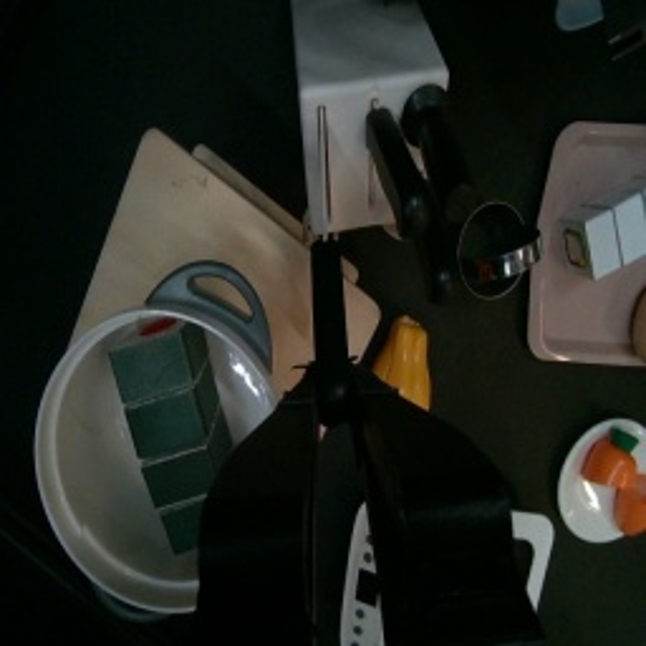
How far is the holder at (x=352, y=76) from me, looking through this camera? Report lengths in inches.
6.4

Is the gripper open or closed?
Closed, or nearly so

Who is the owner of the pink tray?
The photo cannot show that

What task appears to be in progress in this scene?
Handling toy kitchen items

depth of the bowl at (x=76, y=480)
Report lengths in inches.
7.5

